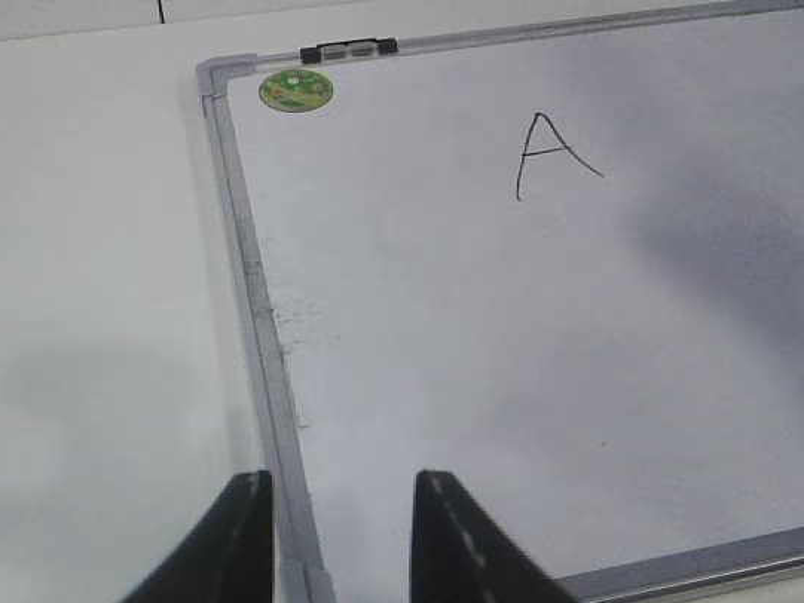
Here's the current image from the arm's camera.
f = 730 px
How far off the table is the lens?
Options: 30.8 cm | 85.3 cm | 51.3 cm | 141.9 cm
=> 30.8 cm
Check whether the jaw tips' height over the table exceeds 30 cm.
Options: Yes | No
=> No
